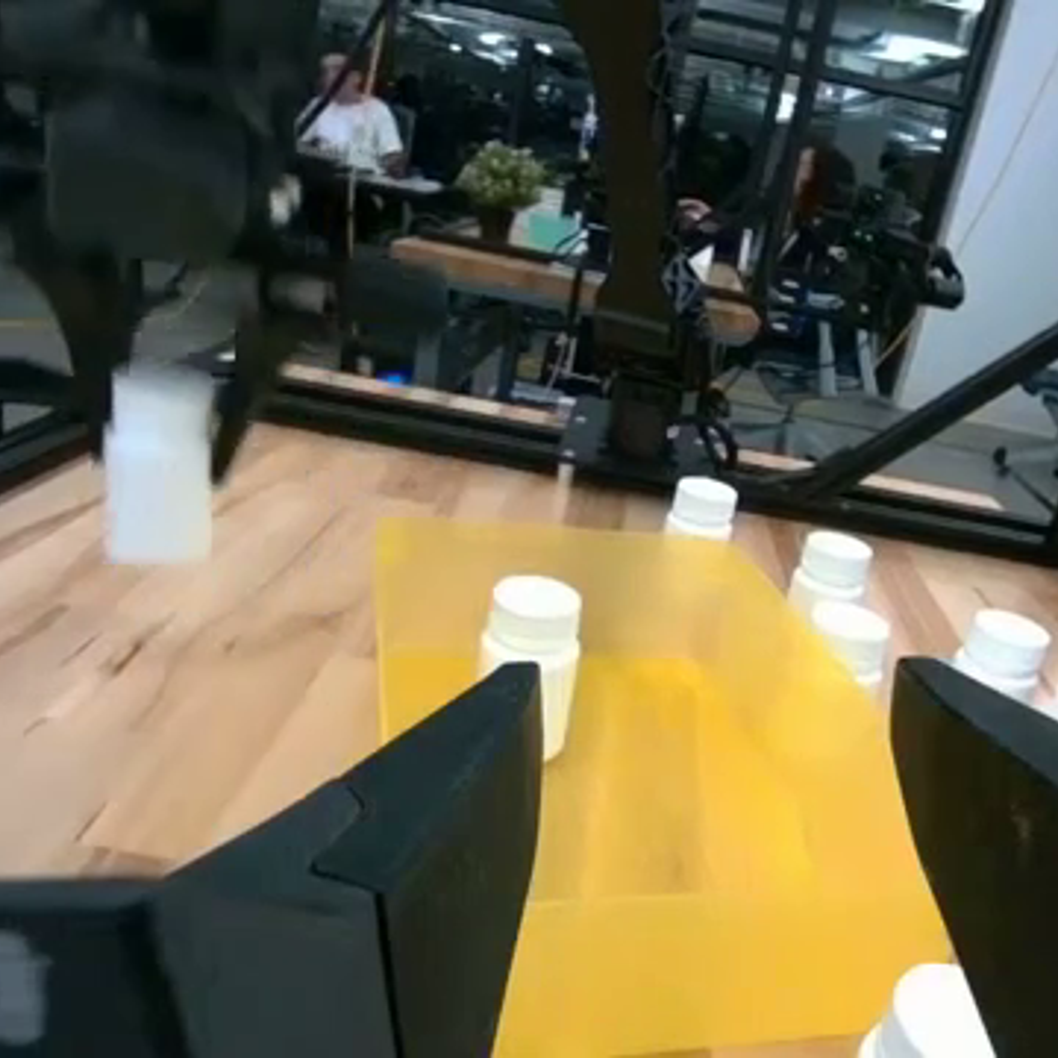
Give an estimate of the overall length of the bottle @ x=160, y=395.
I'd guess 7.4 centimeters.

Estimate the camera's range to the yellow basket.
Roughly 25.4 centimeters from the viewpoint.

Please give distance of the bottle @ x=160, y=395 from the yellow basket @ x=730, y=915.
Roughly 26.2 centimeters in a straight line.

